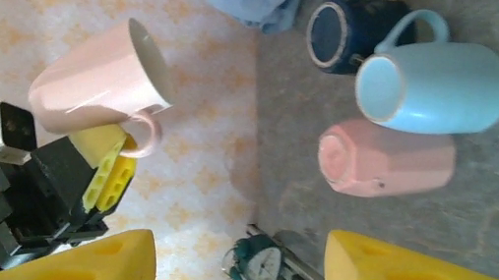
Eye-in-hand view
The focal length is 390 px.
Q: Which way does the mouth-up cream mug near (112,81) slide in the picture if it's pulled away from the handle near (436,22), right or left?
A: left
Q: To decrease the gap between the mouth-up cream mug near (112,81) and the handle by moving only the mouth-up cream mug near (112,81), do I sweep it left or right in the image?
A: right
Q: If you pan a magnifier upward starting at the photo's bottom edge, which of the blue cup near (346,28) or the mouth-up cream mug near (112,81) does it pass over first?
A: the mouth-up cream mug
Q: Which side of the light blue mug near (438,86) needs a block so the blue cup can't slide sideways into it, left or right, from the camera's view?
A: left
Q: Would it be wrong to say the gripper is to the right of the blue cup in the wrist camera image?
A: yes
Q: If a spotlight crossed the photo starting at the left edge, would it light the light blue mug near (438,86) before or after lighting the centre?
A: after
